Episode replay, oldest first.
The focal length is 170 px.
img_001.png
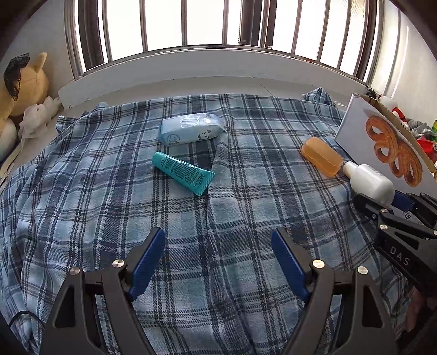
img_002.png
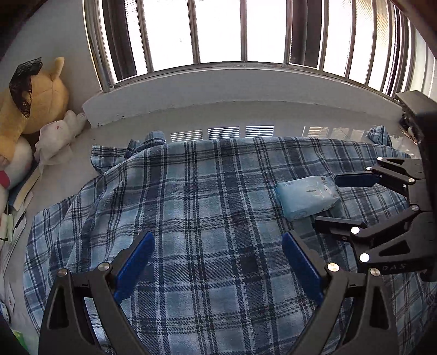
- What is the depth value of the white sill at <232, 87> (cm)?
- about 35.0 centimeters
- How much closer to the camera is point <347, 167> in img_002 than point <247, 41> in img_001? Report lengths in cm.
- 15.9 centimeters
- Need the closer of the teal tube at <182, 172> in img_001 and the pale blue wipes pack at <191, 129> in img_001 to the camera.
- the teal tube
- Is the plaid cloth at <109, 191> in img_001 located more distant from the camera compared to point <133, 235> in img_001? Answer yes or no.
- yes
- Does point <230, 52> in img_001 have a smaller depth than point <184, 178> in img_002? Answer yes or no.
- no
